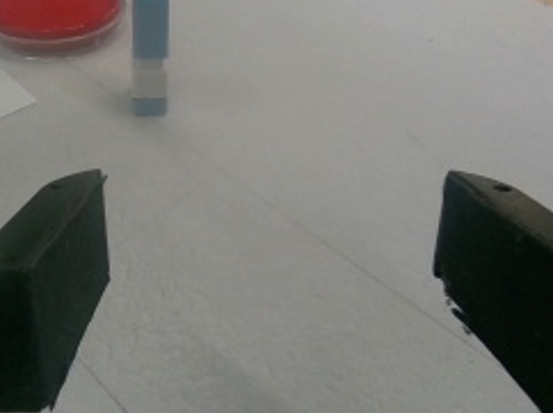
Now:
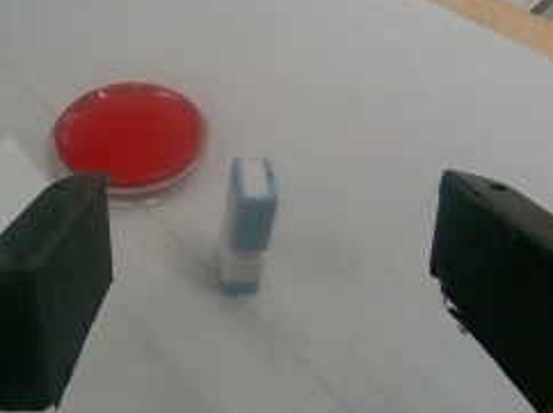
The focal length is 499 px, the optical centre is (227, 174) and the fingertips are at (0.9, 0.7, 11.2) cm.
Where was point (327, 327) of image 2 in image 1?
[228, 135]
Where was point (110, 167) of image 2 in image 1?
[34, 27]
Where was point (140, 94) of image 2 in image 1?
out of view
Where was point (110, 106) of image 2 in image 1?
out of view
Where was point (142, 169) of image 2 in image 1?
[64, 28]
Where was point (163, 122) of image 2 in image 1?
out of view
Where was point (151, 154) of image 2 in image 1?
[72, 18]
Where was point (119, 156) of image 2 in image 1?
[43, 20]
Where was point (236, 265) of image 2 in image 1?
[141, 76]
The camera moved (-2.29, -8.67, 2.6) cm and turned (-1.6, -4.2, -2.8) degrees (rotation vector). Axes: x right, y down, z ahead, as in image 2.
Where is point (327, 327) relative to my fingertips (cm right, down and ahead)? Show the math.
Same point in image 1: (228, 135)
Lens distortion: small
Corrected for the turn = (228, 135) rotated by (1.6, 4.2, 2.8) degrees = (267, 122)
Disparity in y = 122 - 327 = -205 px
Pixels from centre = 122 - 174 = -52 px
Depth = (focal length * move down - pixels from centre * move ahead) / disparity = (499 * (-8.67) - (-52) * 2.6) / (-205) = (-4326.33 - (-135.2)) / (-205) = -4191.13 / (-205) = 20.4 cm
Right of the camera = (x - centre x) * depth / focal length = (327 - 227) * 20.4 / 499 = 4.1 cm
Down from the camera = (y - centre y) * depth / focal length = (327 - 174) * 20.4 / 499 = 6.3 cm
Offset = (right, down, depth) - fingertips = (4.1, 6.3, 20.4) - (0.9, 0.7, 11.2) = (3.2, 5.6, 9.2) cm
Would closing now pinch that exact spot? no
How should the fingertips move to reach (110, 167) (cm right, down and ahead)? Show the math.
Same point in image 1: (34, 27)
Lens distortion: small
Corrected for the turn = (34, 27) rotated by (1.6, 4.2, 2.8) degrees = (81, 7)
Disparity in y = 7 - 167 = -160 px
Pixels from centre = 7 - 174 = -167 px
Depth = (focal length * move down - pixels from centre * move ahead) / disparity = (499 * (-8.67) - (-167) * 2.6) / (-160) = (-4326.33 - (-434.2)) / (-160) = -3892.13 / (-160) = 24.3 cm
Right of the camera = (x - centre x) * depth / focal length = (110 - 227) * 24.3 / 499 = -5.7 cm
Down from the camera = (y - centre y) * depth / focal length = (167 - 174) * 24.3 / 499 = -0.3 cm
Offset = (right, down, depth) - fingertips = (-5.7, -0.3, 24.3) - (0.9, 0.7, 11.2) = (-6.6, -1.0, 13.1) cm
Would closing now pinch that exact spot? no
